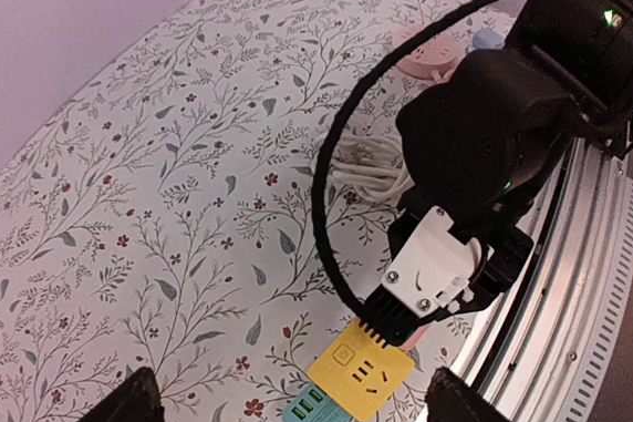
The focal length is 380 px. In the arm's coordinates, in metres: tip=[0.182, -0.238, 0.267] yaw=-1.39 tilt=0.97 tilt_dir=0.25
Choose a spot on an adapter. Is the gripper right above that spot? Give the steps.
Adapter: at (366, 368)
Going straight down, the gripper lands at: (319, 397)
Error right in the image ≈ 0.036 m
Error up in the image ≈ 0.020 m
Image right, in the arm's axes = (cos(yaw), sin(yaw)) = (cos(-1.39), sin(-1.39)) = (0.180, -0.984)
Image up, in the arm's axes = (-sin(yaw), cos(yaw)) = (0.984, 0.180)
Move = error right × image right + error up × image up = 0.036 × (0.180, -0.984) + 0.020 × (0.984, 0.180) = (0.026, -0.032) m
New position = tip + move = (0.182, -0.238) + (0.026, -0.032) = (0.208, -0.270) m
Distance to move = √(0.026² + (-0.032)²) = 0.041 m
Lined up (within 0.02 m)? 0.041 ≥ 0.02, so no
